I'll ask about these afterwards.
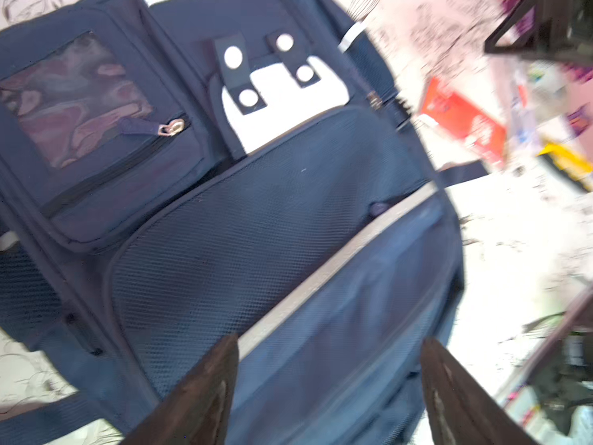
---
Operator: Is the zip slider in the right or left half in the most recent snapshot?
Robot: Left.
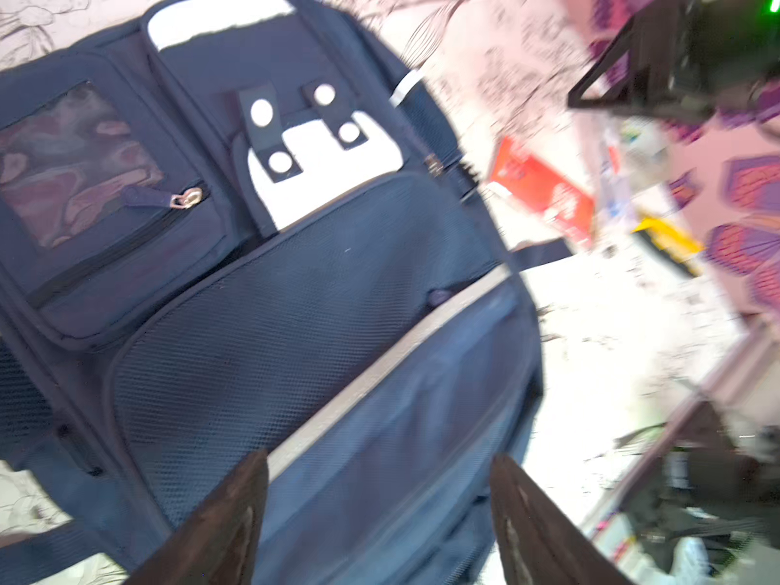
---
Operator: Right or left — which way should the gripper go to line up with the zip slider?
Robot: Left.
